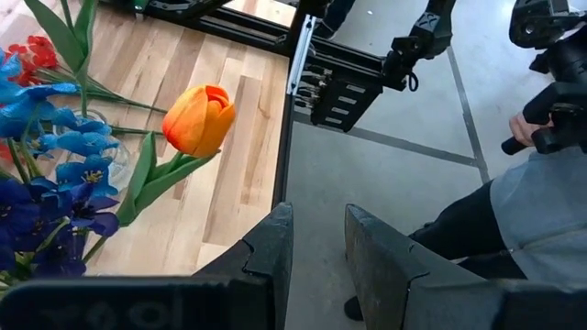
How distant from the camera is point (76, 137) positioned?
0.19 m

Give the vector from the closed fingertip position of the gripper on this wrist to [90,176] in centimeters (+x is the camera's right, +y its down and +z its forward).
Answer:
(-13.3, -1.4, 6.6)

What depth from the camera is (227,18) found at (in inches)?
24.99

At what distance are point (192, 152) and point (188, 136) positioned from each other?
0.01 metres

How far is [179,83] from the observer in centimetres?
53.9

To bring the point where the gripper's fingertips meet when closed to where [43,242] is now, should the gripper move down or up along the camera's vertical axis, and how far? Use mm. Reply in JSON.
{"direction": "down", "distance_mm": 22}

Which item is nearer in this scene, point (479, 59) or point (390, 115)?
point (390, 115)

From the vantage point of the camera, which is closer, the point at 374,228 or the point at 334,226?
the point at 374,228

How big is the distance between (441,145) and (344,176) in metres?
0.81

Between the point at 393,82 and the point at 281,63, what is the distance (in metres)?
0.27

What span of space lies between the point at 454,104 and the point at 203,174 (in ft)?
7.43

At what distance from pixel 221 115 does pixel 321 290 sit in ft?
4.22

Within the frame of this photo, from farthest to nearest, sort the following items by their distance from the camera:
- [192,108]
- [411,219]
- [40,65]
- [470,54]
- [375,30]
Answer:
[470,54] > [375,30] > [411,219] > [40,65] > [192,108]

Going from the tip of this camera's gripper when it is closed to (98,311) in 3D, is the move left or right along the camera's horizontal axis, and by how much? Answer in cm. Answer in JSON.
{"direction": "left", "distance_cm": 3.4}

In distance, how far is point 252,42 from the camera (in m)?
0.63

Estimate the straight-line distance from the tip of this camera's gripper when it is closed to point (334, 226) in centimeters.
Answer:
139.8

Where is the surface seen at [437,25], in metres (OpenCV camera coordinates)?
(0.264, -0.266, 0.550)

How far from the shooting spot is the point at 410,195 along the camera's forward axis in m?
1.70

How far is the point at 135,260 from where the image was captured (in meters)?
0.39

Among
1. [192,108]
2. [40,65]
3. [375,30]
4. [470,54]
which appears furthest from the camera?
[470,54]

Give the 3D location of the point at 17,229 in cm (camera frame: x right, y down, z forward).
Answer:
(-13.9, 3.1, 14.8)

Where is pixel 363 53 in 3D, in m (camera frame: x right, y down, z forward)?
(0.165, -0.275, 0.715)

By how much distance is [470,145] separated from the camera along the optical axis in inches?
81.08

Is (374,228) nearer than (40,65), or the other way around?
(374,228)

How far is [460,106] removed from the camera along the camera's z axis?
2238 millimetres

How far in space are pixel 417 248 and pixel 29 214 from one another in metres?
0.18

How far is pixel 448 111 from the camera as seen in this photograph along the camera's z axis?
7.088 ft
